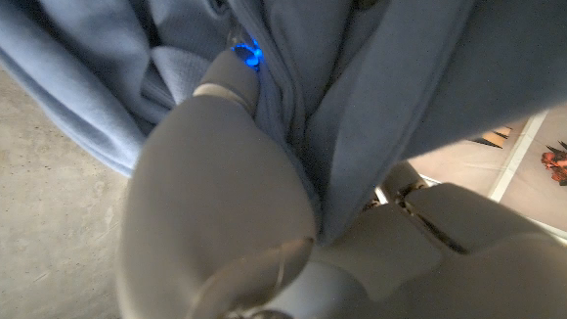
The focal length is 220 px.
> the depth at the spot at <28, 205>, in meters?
Roughly 0.729 meters.
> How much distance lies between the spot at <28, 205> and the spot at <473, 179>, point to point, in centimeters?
About 123.8 centimeters, straight-line.
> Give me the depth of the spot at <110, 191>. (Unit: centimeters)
Somewhere near 89.4 centimeters.
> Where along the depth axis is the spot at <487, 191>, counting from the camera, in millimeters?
Around 384 millimeters.
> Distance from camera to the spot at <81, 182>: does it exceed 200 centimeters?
no
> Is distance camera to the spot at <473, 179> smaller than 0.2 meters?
no
